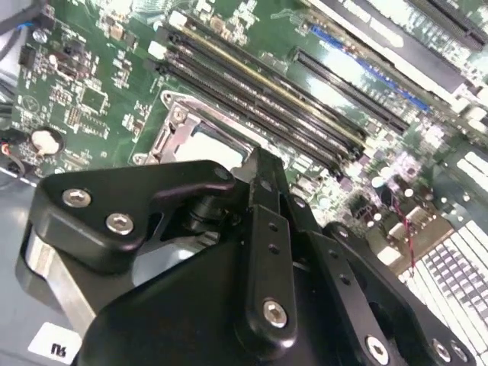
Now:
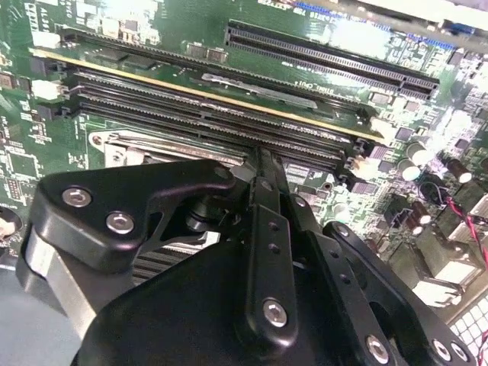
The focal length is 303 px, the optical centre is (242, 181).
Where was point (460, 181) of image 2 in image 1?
[405, 194]
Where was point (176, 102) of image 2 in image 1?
[240, 88]
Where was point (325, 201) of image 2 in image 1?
[315, 190]
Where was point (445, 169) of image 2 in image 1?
[397, 186]
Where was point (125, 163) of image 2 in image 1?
[183, 121]
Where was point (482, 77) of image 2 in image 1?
[432, 131]
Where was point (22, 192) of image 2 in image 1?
[79, 121]
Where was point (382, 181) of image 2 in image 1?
[357, 184]
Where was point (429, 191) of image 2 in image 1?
[385, 197]
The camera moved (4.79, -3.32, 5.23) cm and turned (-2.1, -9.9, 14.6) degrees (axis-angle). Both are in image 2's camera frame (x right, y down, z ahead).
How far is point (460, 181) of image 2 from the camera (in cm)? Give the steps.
Same point in image 1: (405, 194)
Lens distortion: small
Without the rotation = (405, 194) rotated by (2.1, 9.9, -14.6) degrees = (476, 130)
Disparity in y = 130 − 181 = -51 px
Pixels from centre = 130 − 181 = -51 px
Depth = (focal length × move down − pixels from centre × move ahead) / disparity = (303 × (-3.32) − (-51) × 5.23) / (-51) = (-1005.96 − (-266.73)) / (-51) = -739.23 / (-51) = 14.5 cm
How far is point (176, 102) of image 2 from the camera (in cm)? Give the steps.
Same point in image 1: (240, 88)
Lens distortion: small
Without the rotation = (240, 88) rotated by (2.1, 9.9, -14.6) degrees = (267, 72)
Disparity in x = 267 − 176 = 91 px
Pixels from centre = 267 − 242 = 25 px
Depth = (focal length × move right − pixels from centre × move ahead) / disparity = (303 × 4.79 − 25 × 5.23) / 91 = (1451.37 − 130.75) / 91 = 1320.62 / 91 = 14.5 cm
